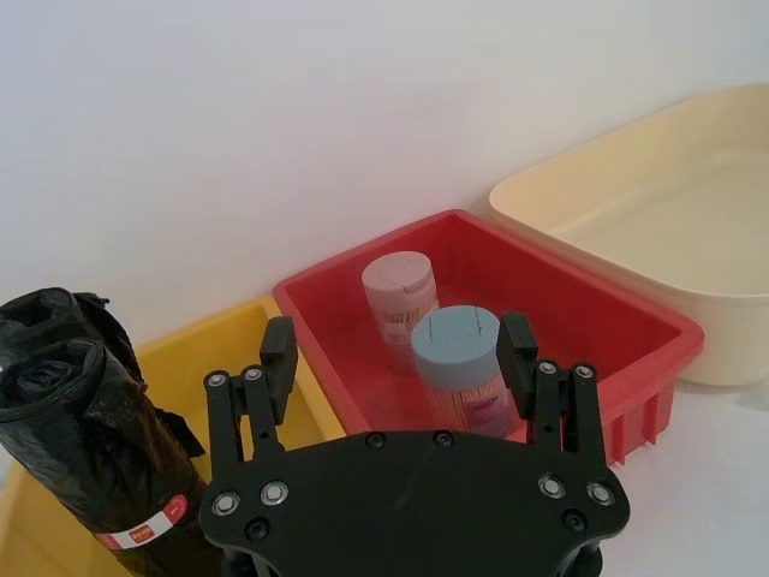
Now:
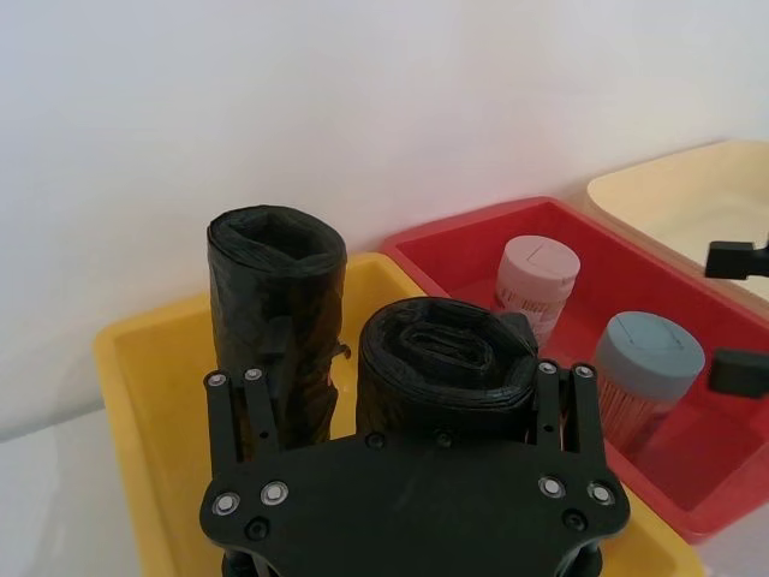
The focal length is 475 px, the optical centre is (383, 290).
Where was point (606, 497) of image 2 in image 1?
on the gripper
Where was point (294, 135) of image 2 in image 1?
[142, 220]
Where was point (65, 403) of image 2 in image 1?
hidden
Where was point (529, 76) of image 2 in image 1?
[370, 111]
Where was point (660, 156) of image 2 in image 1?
[600, 136]
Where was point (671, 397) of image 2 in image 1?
[469, 385]
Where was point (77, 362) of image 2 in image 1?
hidden
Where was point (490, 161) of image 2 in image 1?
[364, 193]
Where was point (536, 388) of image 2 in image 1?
on the gripper
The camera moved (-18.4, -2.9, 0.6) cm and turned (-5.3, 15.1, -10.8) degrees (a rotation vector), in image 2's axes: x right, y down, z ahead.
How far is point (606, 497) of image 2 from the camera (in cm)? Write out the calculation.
In image 1: it moves with the camera, so can't triangulate
Depth by eye ≈ 10.5 cm
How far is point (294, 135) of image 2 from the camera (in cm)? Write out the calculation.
In image 1: (142, 220)
Lens distortion: small
Without the rotation = (142, 220) rotated by (5.3, -15.1, 10.8) degrees = (-26, 88)
Disparity in x = -26 - 294 = -320 px
Pixels from centre = -26 - 383 = -409 px
Depth = (focal length · move right - pixels from centre · move ahead) / disparity = (475 · (-18.4) - (-409) · 0.6) / (-320) = (-8740 - (-245.4)) / (-320) = -8494.6 / (-320) = 26.5 cm
